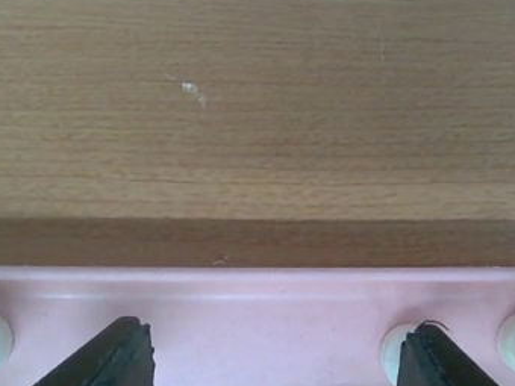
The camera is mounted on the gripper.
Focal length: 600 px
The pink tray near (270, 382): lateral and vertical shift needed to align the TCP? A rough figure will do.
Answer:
left: 0 centimetres; down: 5 centimetres
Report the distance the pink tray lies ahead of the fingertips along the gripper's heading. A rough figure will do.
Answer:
4 centimetres
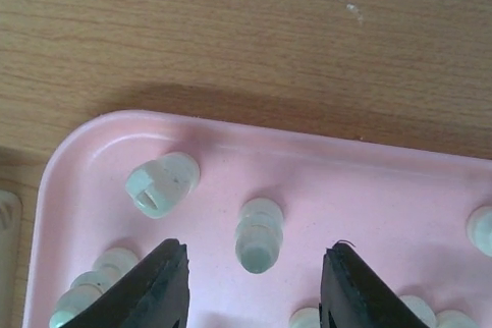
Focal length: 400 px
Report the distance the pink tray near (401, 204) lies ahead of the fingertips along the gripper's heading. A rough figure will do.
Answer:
5 centimetres
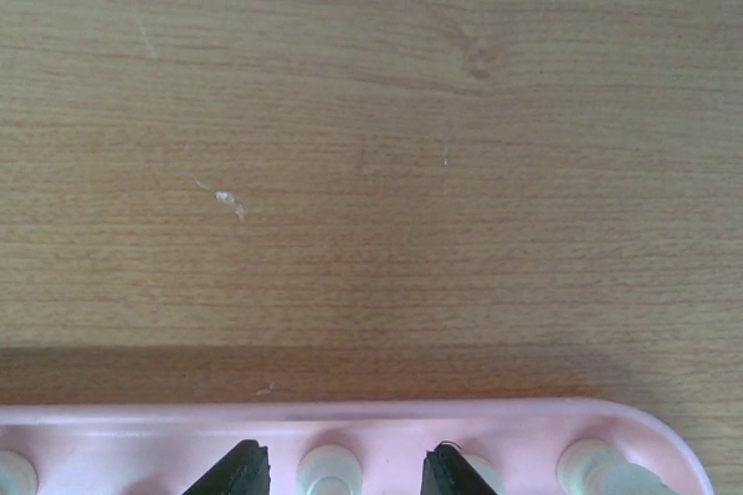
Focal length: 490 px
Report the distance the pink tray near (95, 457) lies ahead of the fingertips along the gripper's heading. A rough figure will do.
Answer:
2 centimetres
